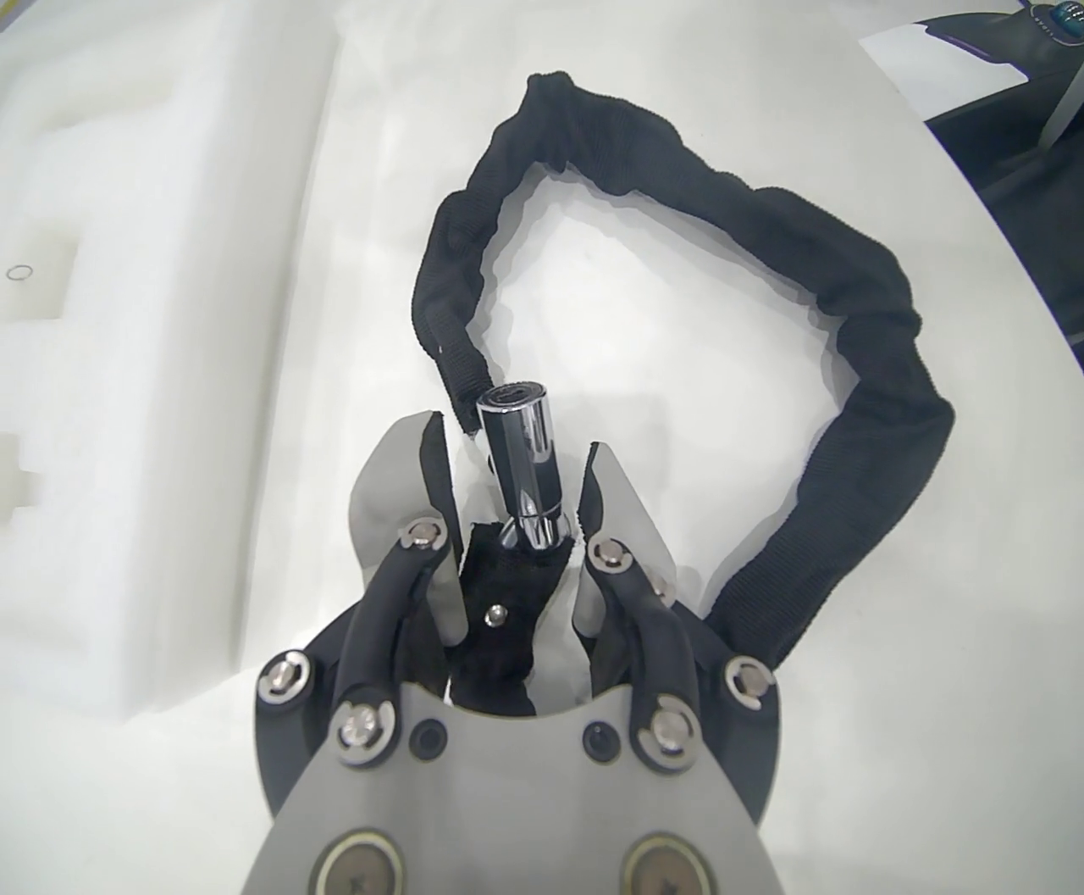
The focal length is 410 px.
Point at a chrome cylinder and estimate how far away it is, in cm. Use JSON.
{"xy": [513, 411], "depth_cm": 10.3}
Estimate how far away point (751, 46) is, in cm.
14.9
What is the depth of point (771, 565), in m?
0.116
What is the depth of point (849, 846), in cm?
11.6
